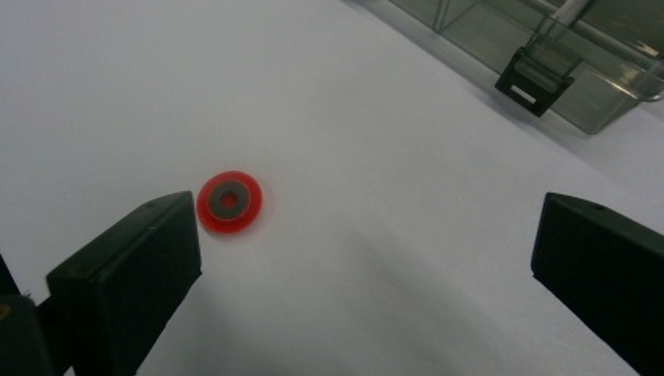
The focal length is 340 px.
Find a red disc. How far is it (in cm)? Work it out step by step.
Location: (229, 201)
Edges: (229, 171), (229, 232)
Size in pixels = 232 − 171 = 61 px
Actual size ≈ 2.8 cm
Depth = focal length × actual size / size in pixels = 340 × 2.8 / 61 = 15.6 cm
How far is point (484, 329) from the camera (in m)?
0.134
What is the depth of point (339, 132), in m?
0.170
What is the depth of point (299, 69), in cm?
18.6
